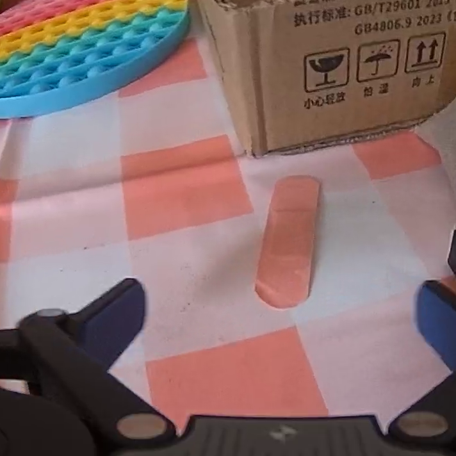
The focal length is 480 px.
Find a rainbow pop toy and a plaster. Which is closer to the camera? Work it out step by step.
Rainbow pop toy: pixel (77, 44), depth ~ 30.0 cm
Plaster: pixel (288, 239), depth ~ 19.2 cm
Compare the depths: 19.2 < 30.0
Closer: plaster
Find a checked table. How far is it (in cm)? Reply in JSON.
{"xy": [192, 358], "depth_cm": 15.6}
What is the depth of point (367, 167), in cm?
22.1
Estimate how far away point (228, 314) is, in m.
0.17
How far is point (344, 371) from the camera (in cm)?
15.1
